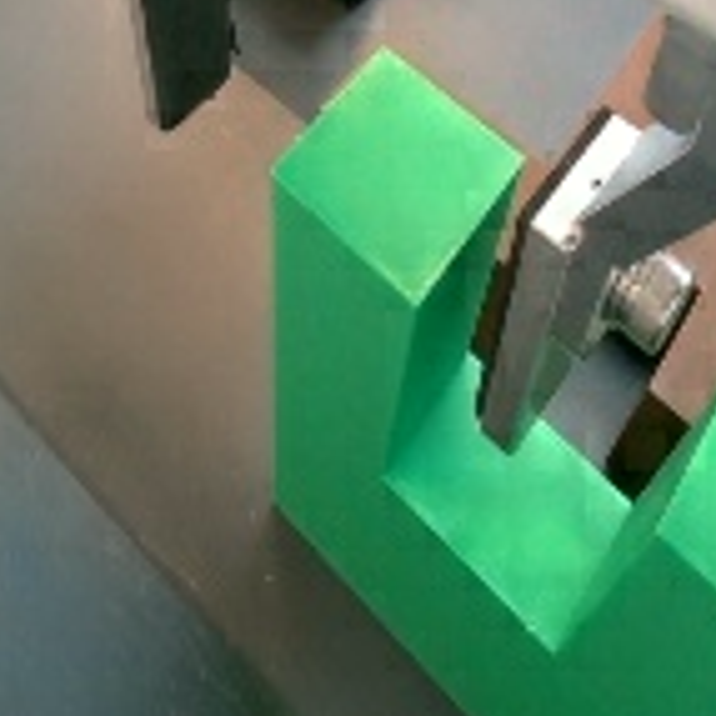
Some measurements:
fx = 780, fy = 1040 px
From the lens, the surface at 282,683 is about 19.3cm away.
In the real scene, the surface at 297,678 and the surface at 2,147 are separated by 16.6cm, point to point.
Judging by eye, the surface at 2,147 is 25.4cm from the camera.
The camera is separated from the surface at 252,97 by 27.2cm.
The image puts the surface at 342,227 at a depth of 12.4cm.
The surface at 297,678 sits 19.4cm from the camera.
